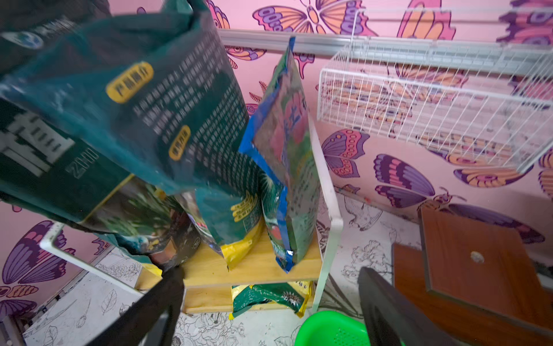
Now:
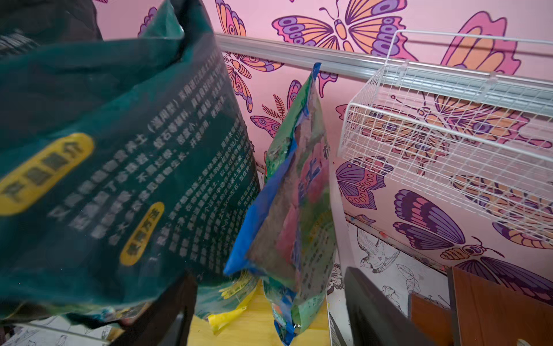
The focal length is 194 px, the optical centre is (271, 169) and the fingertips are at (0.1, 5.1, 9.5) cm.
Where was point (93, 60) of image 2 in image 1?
[140, 25]
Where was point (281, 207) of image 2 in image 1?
[272, 121]
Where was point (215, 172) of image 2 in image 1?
[221, 116]
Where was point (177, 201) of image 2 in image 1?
[197, 129]
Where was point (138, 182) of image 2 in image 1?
[175, 107]
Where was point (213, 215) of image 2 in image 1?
[222, 150]
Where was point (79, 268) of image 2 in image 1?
[149, 147]
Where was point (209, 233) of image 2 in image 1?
[221, 160]
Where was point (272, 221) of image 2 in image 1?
[266, 127]
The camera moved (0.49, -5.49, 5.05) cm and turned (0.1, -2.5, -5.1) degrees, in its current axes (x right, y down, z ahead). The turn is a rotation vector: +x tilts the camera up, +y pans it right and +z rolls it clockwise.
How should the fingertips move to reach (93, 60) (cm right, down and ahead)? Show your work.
Same point in image 1: (140, 25)
Lens distortion: small
Corrected for the turn = (140, 25) rotated by (-0.1, 2.5, 5.1) degrees = (165, 19)
Disparity in x = 165 - 93 = 72 px
Pixels from centre = 165 - 271 = -106 px
Depth = (focal length * move right - pixels from centre * move ahead) / disparity = (194 * 0.49 - (-106) * 5.05) / 72 = (95.06 - (-535.3)) / 72 = 630.36 / 72 = 8.8 cm
Right of the camera ~ -8.1 cm
Down from the camera ~ -4.6 cm
Offset = (right, down, depth) - fingertips = (-8.1, -4.6, 8.8) - (0.1, 5.1, 9.5) = (-8.2, -9.7, -0.7) cm
Is that point where the fingertips would close? no
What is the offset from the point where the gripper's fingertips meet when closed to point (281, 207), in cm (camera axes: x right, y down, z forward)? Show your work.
Same point in image 1: (272, 121)
Lens distortion: small, but non-square pixels can throw off triangulation
Depth by eye ~ 10.6 cm
Right of the camera ~ 0.6 cm
Down from the camera ~ 1.9 cm
Offset = (right, down, depth) - fingertips = (0.6, 1.9, 10.6) - (0.1, 5.1, 9.5) = (0.5, -3.2, 1.1) cm
Is that point where the fingertips would close? no
